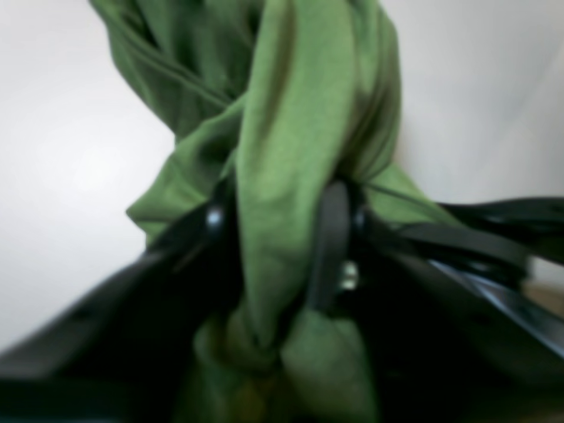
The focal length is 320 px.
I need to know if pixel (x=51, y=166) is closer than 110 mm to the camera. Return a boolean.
false
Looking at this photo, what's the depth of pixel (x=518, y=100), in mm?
about 221 mm
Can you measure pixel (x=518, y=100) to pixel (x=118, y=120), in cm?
about 26.6 cm
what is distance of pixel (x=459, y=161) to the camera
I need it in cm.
about 21.2 cm
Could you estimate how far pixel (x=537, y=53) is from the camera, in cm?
about 22.8 cm
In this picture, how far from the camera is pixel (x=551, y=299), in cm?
about 20.7 cm
